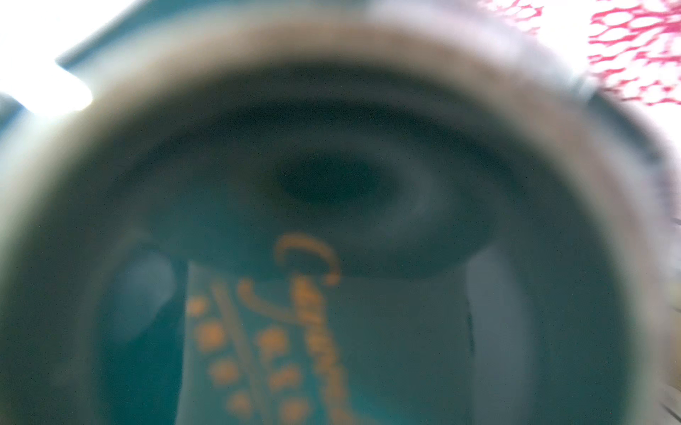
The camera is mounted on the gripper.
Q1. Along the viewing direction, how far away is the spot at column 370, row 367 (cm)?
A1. 7.0 cm

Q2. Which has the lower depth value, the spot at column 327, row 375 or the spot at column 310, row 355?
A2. the spot at column 310, row 355

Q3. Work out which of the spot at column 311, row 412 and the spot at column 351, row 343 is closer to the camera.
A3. the spot at column 311, row 412

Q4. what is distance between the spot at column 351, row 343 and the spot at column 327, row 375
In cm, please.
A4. 2.4 cm

